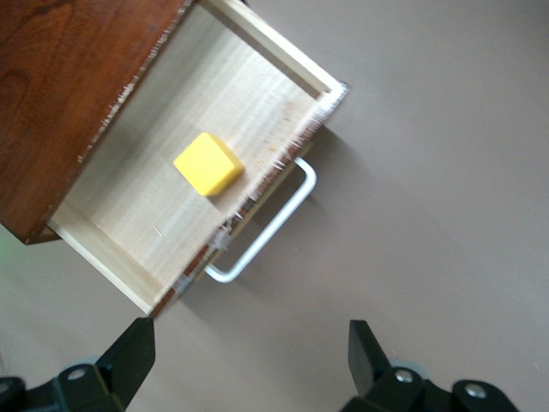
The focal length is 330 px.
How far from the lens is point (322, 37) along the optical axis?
48.1 centimetres

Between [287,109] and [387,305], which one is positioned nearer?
[287,109]

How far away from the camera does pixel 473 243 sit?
459mm

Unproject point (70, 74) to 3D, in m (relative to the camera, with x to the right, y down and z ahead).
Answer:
(-0.202, -0.130, 0.322)

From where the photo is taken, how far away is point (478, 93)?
44.8 cm

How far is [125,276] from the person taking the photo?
380 millimetres

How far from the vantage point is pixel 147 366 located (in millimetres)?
142

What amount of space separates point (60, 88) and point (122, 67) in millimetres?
70

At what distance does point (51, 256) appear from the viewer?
583 mm

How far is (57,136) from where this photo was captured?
32.8 centimetres

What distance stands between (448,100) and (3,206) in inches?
21.84

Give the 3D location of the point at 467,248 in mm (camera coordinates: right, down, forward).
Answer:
(266, 58, 461)

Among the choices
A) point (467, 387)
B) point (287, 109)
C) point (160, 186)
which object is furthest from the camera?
point (160, 186)

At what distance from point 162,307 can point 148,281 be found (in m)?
0.068

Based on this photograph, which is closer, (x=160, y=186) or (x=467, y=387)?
(x=467, y=387)

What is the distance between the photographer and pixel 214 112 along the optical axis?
39.1cm

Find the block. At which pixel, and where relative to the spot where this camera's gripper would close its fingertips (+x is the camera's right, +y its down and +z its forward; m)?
(208, 163), offset (-0.061, -0.105, 0.183)

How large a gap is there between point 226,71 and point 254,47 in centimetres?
4.2
